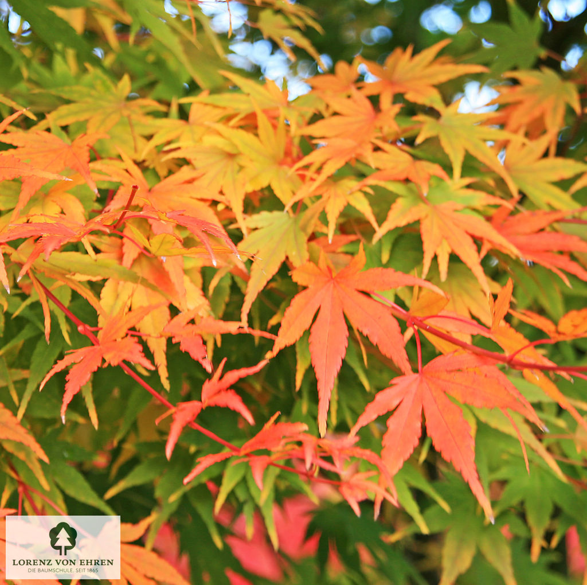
Operator: Quick one: is the orange maple leaf near (442, 412) under 9.3 cm wide? Write 1 for yes and 0 for no.
Robot: 1
Operator: Quick one: is the maple leaf near (334, 312) under 12 cm wide? Write 1 for yes and 0 for no.
Robot: 1
Operator: Distance from the orange maple leaf near (442, 412) to the maple leaf near (334, 312)?
Robot: 5.6 cm
